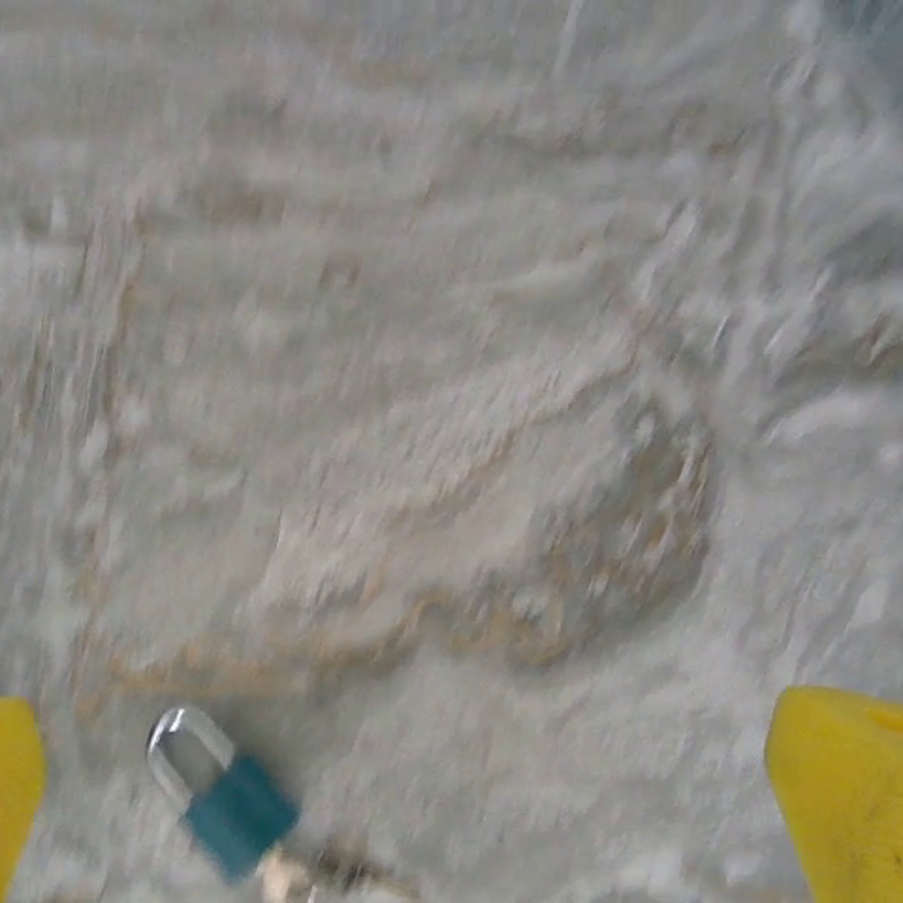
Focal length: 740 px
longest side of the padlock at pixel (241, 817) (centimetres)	4.9
